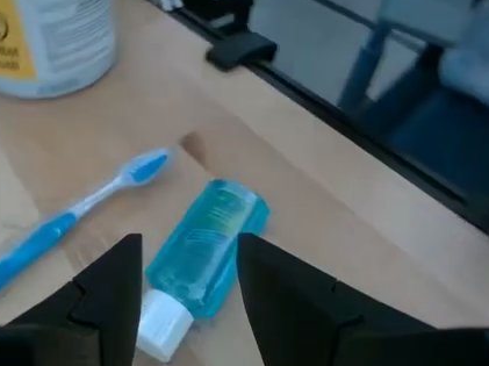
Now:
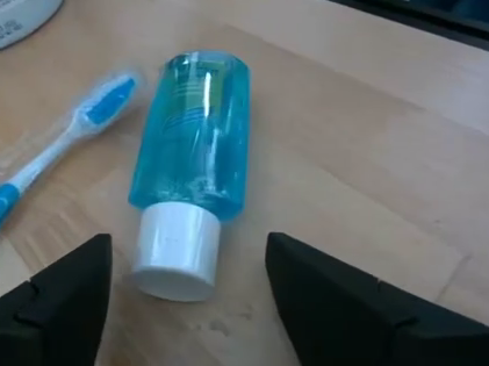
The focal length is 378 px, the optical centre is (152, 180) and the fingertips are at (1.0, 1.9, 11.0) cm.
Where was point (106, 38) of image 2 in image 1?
[144, 107]
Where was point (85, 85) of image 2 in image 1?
[128, 146]
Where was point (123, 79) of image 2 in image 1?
[160, 154]
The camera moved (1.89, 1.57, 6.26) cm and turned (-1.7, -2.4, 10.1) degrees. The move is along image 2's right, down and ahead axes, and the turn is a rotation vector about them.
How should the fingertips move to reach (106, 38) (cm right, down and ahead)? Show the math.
Same point in image 1: (144, 107)
Lens distortion: small
With the camera's turn undone = (144, 107) rotated by (1.7, 2.4, -10.1) degrees = (146, 97)
Shift in y = 97 - 38 = 59 px
Pixels from centre = 97 - 180 = -83 px
Depth = (focal length * move down - pixels from centre * move ahead) / shift = (378 * 1.57 - (-83) * 6.26) / 59 = (593.46 - (-519.58)) / 59 = 1113.04 / 59 = 18.9 cm
Right of the camera = (x - centre x) * depth / focal length = (106 - 152) * 18.9 / 378 = -2.3 cm
Down from the camera = (y - centre y) * depth / focal length = (38 - 180) * 18.9 / 378 = -7.1 cm
From the fingertips = (right, down, depth) - fingertips = (-2.3, -7.1, 18.9) - (1.0, 1.9, 11.0) = (-3.3, -9.0, 7.9) cm
Would closing now pinch that exact spot? no
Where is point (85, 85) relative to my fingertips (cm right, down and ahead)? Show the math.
Same point in image 1: (128, 146)
Lens distortion: small
With the camera's turn undone = (128, 146) rotated by (1.7, 2.4, -10.1) degrees = (137, 138)
Shift in y = 138 - 85 = 53 px
Pixels from centre = 138 - 180 = -42 px
Depth = (focal length * move down - pixels from centre * move ahead) / shift = (378 * 1.57 - (-42) * 6.26) / 53 = (593.46 - (-262.92)) / 53 = 856.38 / 53 = 16.2 cm
Right of the camera = (x - centre x) * depth / focal length = (85 - 152) * 16.2 / 378 = -2.9 cm
Down from the camera = (y - centre y) * depth / focal length = (85 - 180) * 16.2 / 378 = -4.1 cm
From the fingertips = (right, down, depth) - fingertips = (-2.9, -4.1, 16.2) - (1.0, 1.9, 11.0) = (-3.9, -6.0, 5.2) cm
Would closing now pinch that exact spot? no
